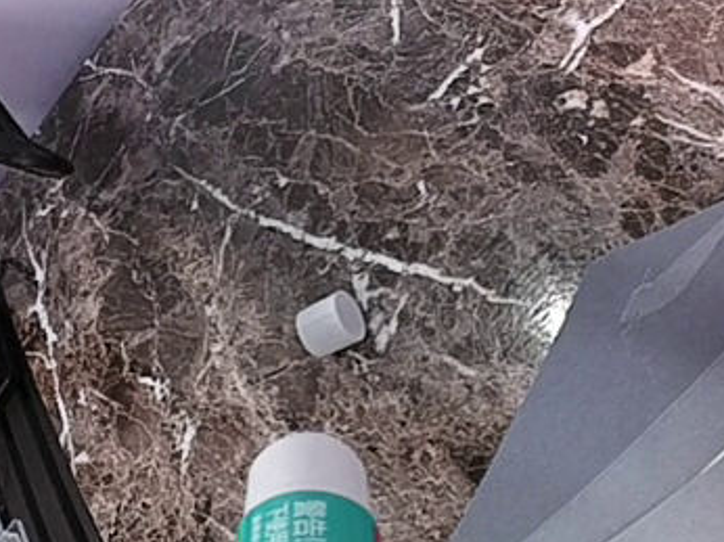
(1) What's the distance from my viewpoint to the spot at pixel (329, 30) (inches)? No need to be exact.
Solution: Estimated at 17in.
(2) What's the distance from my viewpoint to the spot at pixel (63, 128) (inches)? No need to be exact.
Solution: Estimated at 24in.
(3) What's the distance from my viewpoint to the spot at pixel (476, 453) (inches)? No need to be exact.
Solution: Estimated at 11in.
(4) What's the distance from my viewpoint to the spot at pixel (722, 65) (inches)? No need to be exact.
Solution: Estimated at 11in.
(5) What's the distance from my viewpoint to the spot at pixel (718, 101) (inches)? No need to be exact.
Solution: Estimated at 11in.
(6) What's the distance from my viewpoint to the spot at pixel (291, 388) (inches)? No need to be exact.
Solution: Estimated at 13in.
